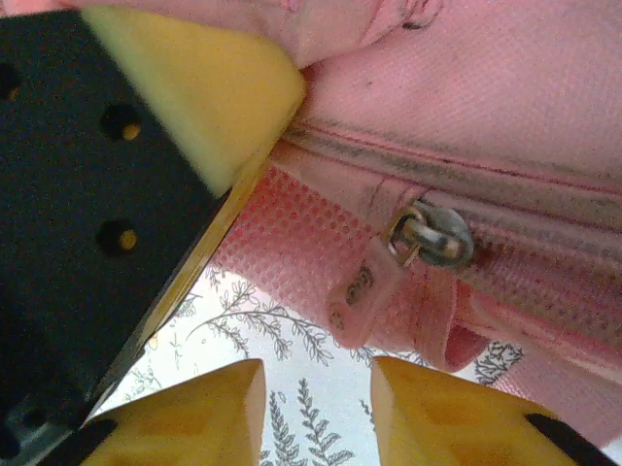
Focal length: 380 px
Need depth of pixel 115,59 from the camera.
It's about 53 mm away.
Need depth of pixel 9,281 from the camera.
It's about 51 mm away.
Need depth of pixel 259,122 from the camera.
It's about 64 mm away.
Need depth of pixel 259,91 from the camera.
It's about 68 mm away.
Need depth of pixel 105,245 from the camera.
It's about 54 mm away.
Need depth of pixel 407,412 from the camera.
It's about 65 mm away.
